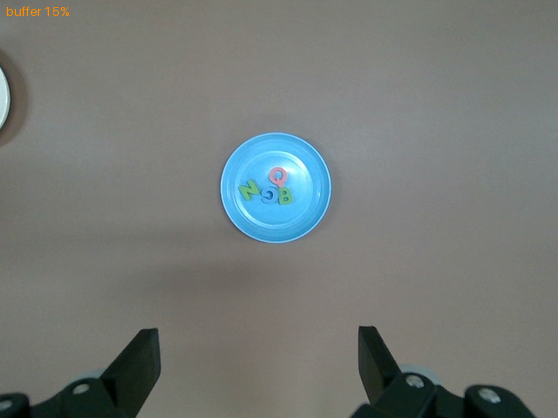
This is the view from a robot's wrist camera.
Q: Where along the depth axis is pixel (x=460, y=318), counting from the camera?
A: approx. 65 cm
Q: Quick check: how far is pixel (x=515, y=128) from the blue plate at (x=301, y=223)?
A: approx. 43 cm
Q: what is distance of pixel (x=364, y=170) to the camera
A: approx. 62 cm
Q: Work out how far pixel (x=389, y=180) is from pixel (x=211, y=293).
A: approx. 40 cm
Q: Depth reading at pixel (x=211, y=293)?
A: approx. 65 cm
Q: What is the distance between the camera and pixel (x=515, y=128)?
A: approx. 61 cm
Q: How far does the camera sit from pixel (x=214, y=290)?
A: approx. 65 cm
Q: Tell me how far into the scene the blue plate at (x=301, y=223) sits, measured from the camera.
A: approx. 62 cm
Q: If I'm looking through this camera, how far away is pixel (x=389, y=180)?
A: approx. 62 cm
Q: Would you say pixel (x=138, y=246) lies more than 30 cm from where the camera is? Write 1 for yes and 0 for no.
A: 1
